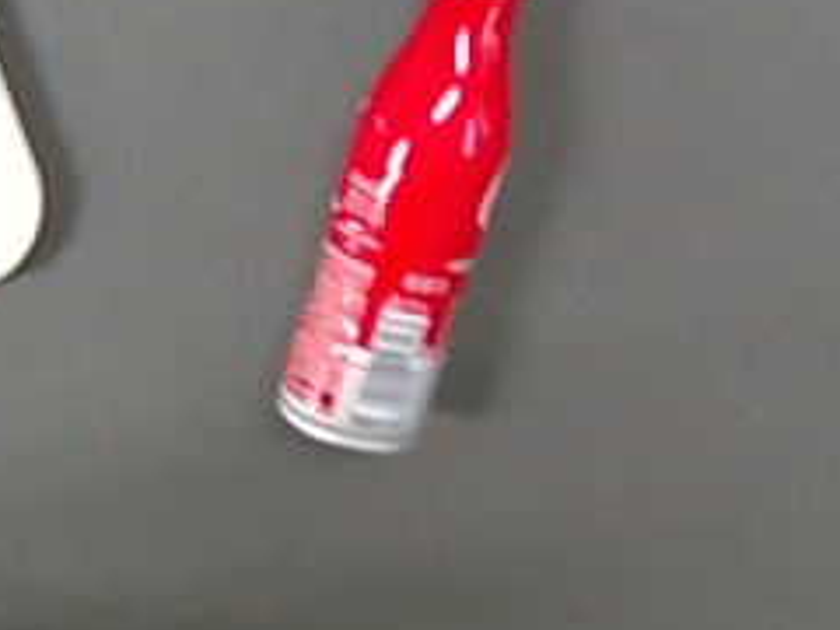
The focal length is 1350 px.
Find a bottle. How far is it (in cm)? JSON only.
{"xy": [432, 138], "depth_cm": 43.4}
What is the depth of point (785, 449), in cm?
50.8
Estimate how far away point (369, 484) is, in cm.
51.1
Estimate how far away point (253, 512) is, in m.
0.514
